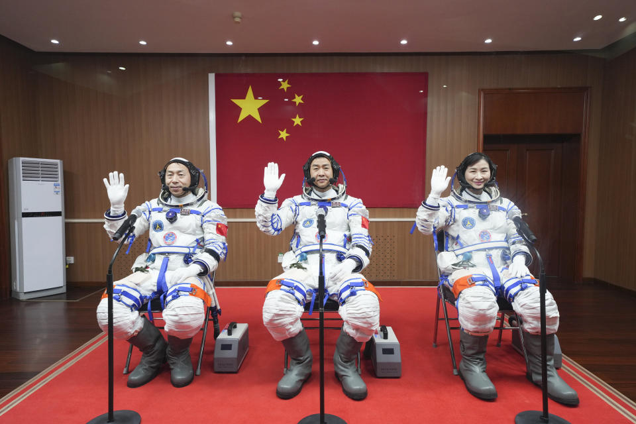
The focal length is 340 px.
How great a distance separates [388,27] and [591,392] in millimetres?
4009

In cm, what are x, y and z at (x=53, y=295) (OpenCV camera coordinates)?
(-357, 112, 454)

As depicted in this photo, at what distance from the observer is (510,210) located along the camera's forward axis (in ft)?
8.43

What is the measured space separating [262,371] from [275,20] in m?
3.70

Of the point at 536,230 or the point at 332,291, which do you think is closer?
the point at 332,291

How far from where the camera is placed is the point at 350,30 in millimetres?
4152

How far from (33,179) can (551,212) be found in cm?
719

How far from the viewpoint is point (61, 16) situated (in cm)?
382

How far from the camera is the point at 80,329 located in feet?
11.1

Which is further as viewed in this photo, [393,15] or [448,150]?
[448,150]

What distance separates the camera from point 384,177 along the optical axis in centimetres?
484

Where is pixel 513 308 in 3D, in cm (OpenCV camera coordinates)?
(128, 63, 220)

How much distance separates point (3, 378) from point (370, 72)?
16.3 ft

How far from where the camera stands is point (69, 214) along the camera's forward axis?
4902 millimetres

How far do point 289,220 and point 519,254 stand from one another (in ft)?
5.46

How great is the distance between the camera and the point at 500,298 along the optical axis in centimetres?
229

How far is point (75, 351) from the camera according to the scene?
2.86 m

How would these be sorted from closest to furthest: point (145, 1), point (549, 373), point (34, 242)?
point (549, 373) < point (145, 1) < point (34, 242)

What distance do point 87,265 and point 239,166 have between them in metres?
2.68

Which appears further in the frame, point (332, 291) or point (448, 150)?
point (448, 150)

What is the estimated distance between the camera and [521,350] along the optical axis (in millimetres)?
2699

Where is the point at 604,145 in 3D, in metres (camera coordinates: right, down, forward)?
(4.03, -0.94, 4.74)

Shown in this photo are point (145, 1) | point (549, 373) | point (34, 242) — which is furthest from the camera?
point (34, 242)
